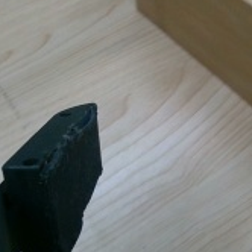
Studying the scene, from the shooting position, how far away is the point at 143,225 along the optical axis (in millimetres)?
187

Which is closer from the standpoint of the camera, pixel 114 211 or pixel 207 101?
pixel 114 211

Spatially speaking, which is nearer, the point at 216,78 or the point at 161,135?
the point at 161,135

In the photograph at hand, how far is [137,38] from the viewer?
10.91 inches

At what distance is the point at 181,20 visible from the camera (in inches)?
9.60

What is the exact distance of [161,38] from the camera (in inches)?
10.78

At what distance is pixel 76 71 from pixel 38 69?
3.0 cm

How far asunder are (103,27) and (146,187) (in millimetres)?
152

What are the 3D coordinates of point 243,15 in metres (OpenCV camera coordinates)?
(0.068, -0.064, 0.184)

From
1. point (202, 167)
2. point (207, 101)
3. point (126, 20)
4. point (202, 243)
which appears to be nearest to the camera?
point (202, 243)

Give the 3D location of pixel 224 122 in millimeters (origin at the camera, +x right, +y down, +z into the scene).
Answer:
(67, -3, 219)

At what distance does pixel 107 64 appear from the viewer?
0.264 m

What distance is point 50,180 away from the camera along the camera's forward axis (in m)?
0.074

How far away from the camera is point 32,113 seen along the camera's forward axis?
245mm

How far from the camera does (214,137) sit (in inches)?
8.39

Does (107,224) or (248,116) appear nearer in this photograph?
(107,224)

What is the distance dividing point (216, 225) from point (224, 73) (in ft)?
0.357

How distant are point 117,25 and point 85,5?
0.041 meters

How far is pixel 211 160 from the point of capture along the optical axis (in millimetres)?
204

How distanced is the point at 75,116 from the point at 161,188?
4.47 inches

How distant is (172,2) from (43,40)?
0.112 m

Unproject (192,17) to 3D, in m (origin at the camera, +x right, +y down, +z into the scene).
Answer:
(0.047, -0.077, 0.231)

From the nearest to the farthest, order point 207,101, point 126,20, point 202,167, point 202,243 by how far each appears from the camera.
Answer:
1. point 202,243
2. point 202,167
3. point 207,101
4. point 126,20
